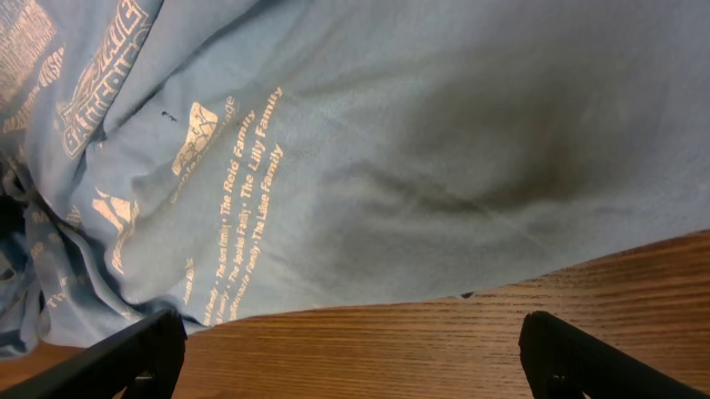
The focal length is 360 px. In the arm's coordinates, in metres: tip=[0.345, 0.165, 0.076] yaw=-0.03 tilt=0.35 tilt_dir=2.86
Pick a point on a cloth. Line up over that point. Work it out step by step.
Cloth: pixel (280, 155)
Going straight down, the gripper lands at: (405, 229)
Offset right in the image: about -0.056 m
Offset up in the image: about 0.028 m
Image right, in the arm's axes = (cos(yaw), sin(yaw)) = (cos(-0.03), sin(-0.03)) = (1.000, -0.030)
Image up, in the arm's axes = (-sin(yaw), cos(yaw)) = (0.030, 1.000)
Move = offset right * image right + offset up * image up = -0.056 * (1.000, -0.030) + 0.028 * (0.030, 1.000) = (-0.055, 0.030) m
Goal = tip + move = (0.345, 0.165) + (-0.055, 0.030) = (0.290, 0.195) m
Distance to move = sqrt((-0.055)^2 + 0.030^2) = 0.063 m
Lined up already (within 0.02 m)? 0.063 >= 0.02, so no
